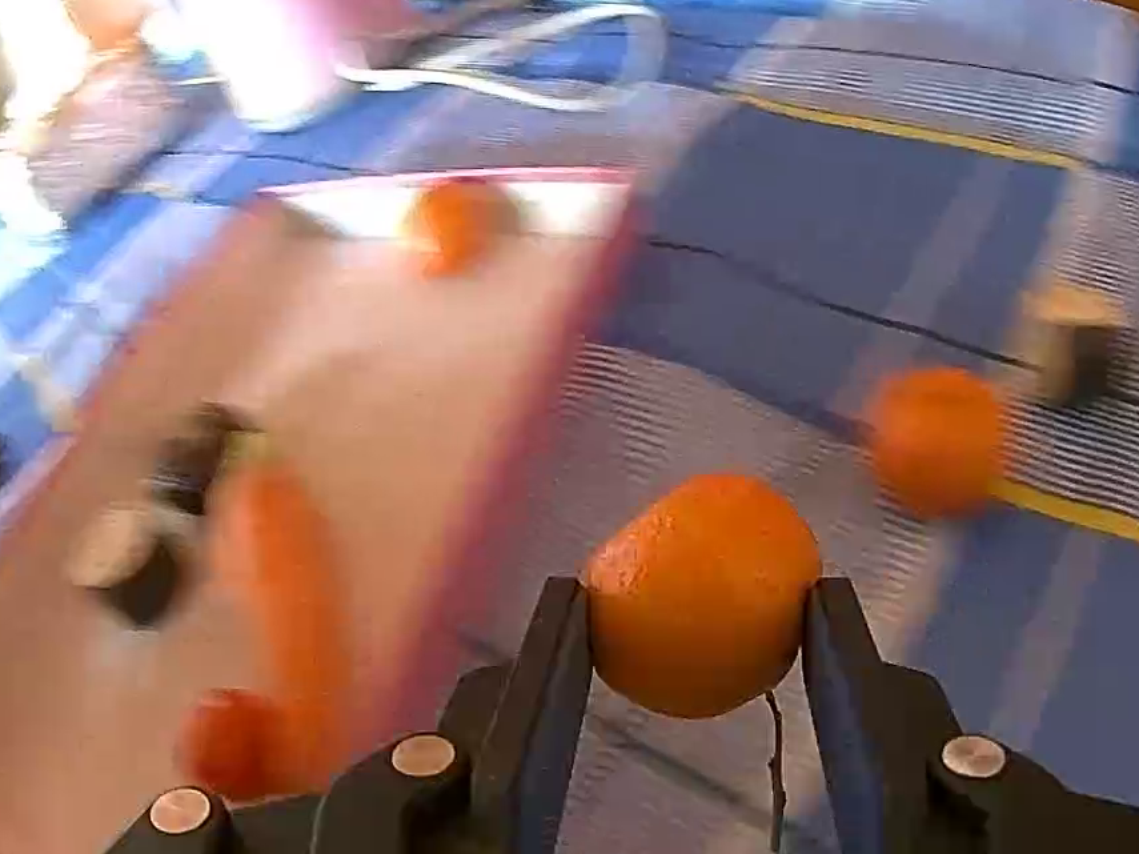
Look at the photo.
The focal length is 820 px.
[request] Would the orange at (694,590) take up more of the picture if it were relocated to the carrot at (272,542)'s position?
[reply] no
[request] Numbering the items starting from the image's left edge, which gets number 1, the carrot or the orange at (694,590)?
[reply] the carrot
[request] Drag the carrot horizontally toward the nearest side edge of the frame. Which of its sides is at the front, left or right?
[reply] left
